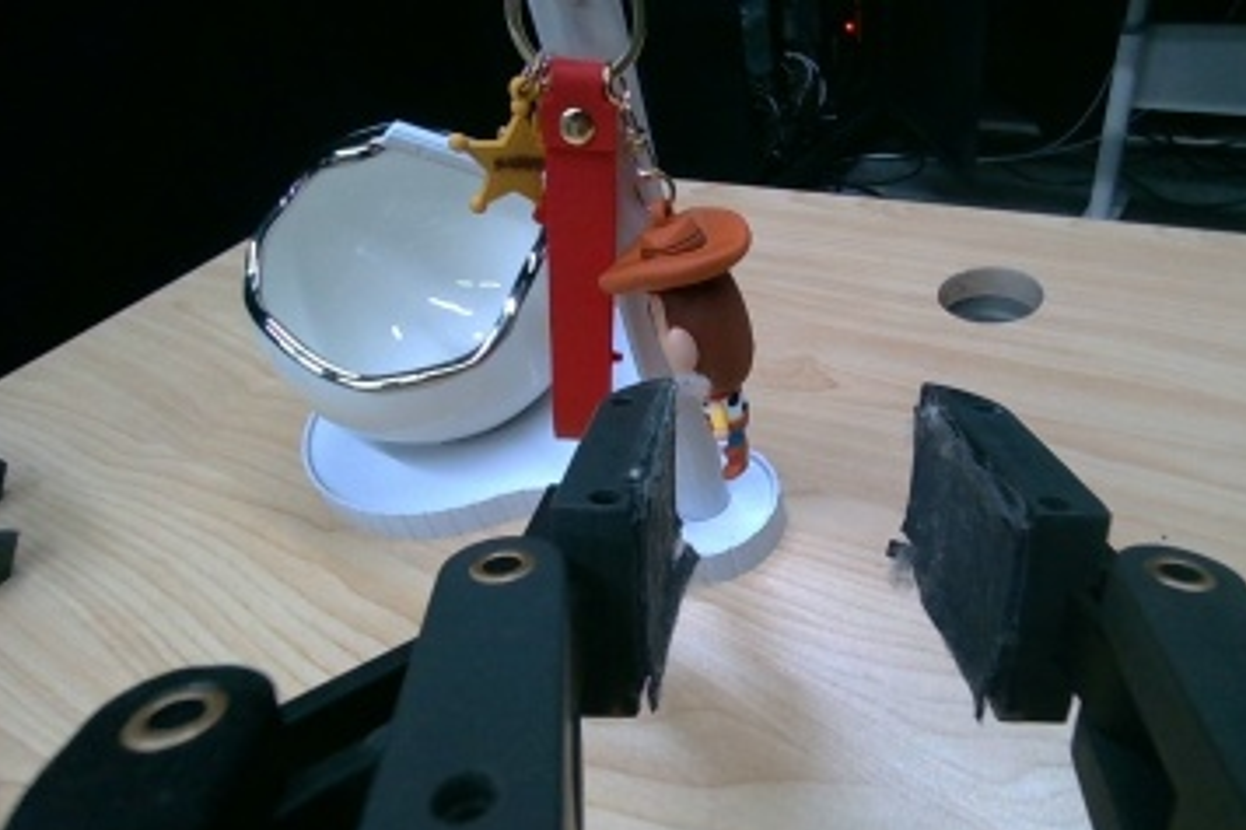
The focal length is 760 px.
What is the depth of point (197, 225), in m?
0.948
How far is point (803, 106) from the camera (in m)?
1.717
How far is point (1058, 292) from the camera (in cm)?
36.6
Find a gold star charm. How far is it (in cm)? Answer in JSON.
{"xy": [509, 155], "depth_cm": 17.8}
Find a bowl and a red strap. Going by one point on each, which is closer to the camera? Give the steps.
Bowl: at (397, 306), depth ≈ 35.4 cm
Red strap: at (579, 208), depth ≈ 17.9 cm
Compare the depths: 17.9 < 35.4
Closer to the camera: red strap
